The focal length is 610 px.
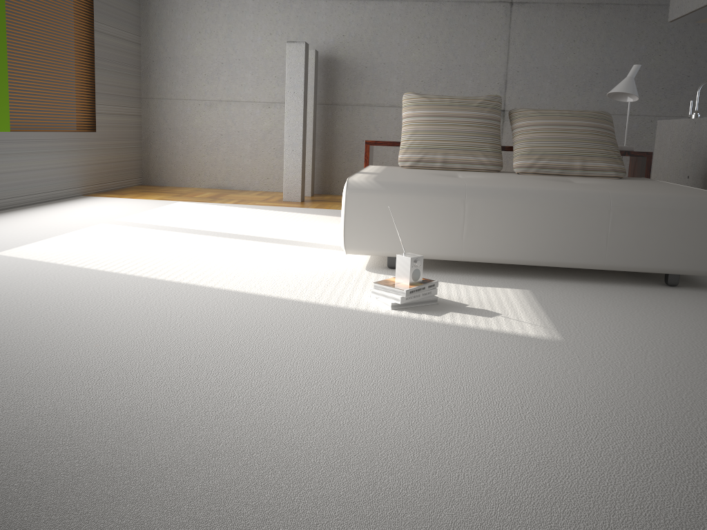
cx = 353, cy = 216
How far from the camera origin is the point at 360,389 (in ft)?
6.19

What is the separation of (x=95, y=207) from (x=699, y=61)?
6.57 m

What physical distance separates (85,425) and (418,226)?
217 cm

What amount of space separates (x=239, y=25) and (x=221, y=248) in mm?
4241

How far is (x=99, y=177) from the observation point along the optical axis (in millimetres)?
6738

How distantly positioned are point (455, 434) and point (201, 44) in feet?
22.1

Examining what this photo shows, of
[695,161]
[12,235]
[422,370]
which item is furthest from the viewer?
[695,161]

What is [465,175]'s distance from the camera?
424 cm

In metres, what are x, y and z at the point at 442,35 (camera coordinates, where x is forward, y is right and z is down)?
(7.11, 1.03, -2.10)

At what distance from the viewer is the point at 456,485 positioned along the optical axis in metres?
1.39

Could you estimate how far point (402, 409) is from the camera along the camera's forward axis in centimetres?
176

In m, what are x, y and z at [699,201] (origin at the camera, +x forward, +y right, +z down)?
(3.25, 1.84, -0.08)

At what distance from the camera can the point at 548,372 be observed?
6.84ft

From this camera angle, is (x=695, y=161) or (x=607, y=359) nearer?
(x=607, y=359)

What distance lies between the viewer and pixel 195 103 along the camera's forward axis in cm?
755

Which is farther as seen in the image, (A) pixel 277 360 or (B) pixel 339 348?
(B) pixel 339 348

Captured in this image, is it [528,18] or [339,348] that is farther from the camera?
[528,18]

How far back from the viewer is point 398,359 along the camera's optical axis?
2149mm

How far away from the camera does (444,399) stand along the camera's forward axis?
1.84 meters

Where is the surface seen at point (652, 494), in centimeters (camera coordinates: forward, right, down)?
(138, 68, 63)

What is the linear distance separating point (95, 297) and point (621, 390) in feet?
7.14

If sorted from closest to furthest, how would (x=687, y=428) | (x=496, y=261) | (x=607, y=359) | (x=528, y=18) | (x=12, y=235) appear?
(x=687, y=428)
(x=607, y=359)
(x=496, y=261)
(x=12, y=235)
(x=528, y=18)

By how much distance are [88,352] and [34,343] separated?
9.0 inches
